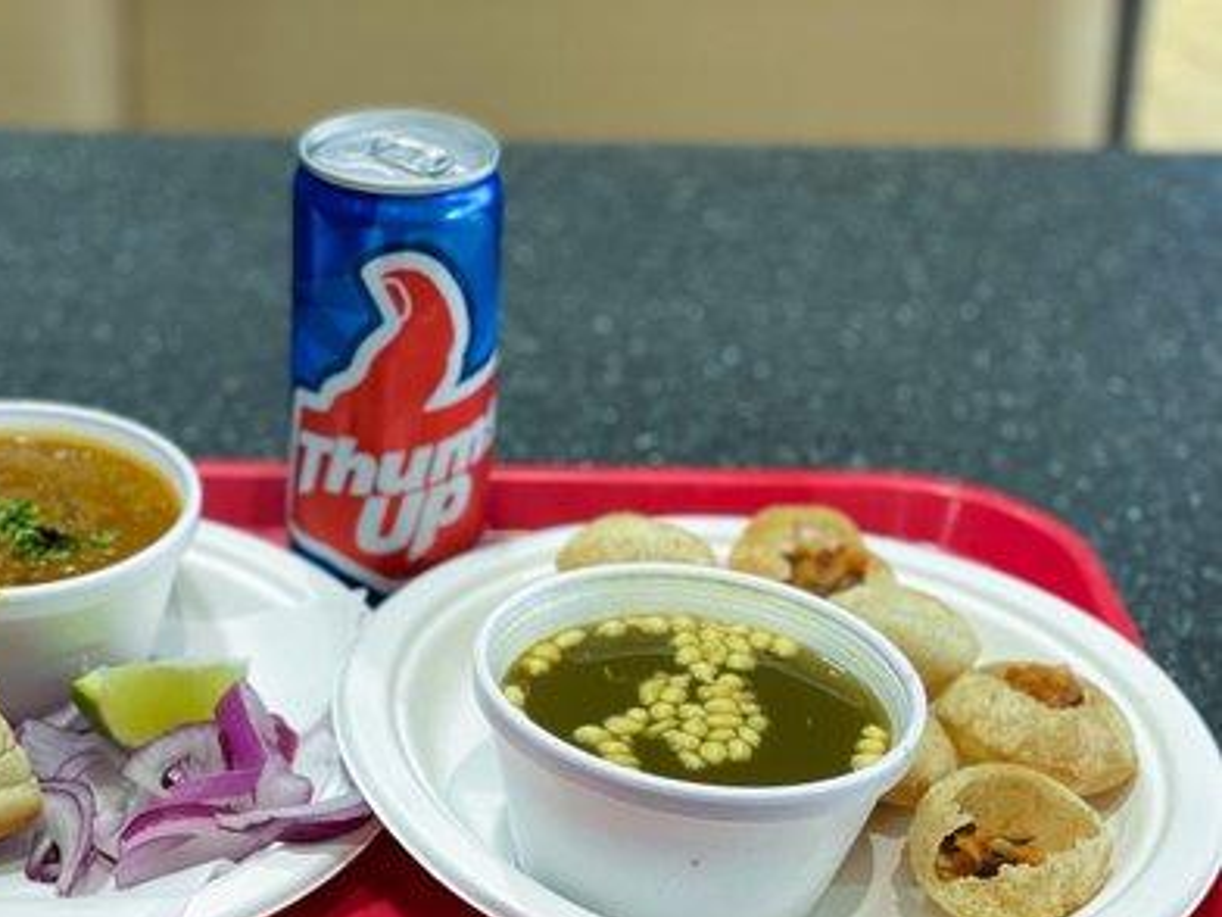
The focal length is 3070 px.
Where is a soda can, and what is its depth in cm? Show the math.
Location: (394, 341)
Edges: (381, 591), (400, 110)
Apparent span = √((400 - 381)² + (591 - 110)²) = 481 px
Actual span ≈ 12.9 cm
Depth = focal length × actual span / apparent span = 3070 × 12.9 / 481 = 82.3 cm
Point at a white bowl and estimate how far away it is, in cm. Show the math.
Location: (684, 821)
Edges: (475, 693), (858, 831)
Apparent span = √((858 - 475)² + (831 - 693)²) = 407 px
Actual span ≈ 9.7 cm
Depth = focal length × actual span / apparent span = 3070 × 9.7 / 407 = 73.2 cm
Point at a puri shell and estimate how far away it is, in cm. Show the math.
Location: (1017, 831)
Edges: (911, 828), (1111, 868)
Apparent span = √((1111 - 911)² + (868 - 828)²) = 204 px
Actual span ≈ 4.9 cm
Depth = focal length × actual span / apparent span = 3070 × 4.9 / 204 = 73.7 cm
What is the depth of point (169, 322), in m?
1.07
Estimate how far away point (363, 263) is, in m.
0.81
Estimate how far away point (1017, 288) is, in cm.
110.8
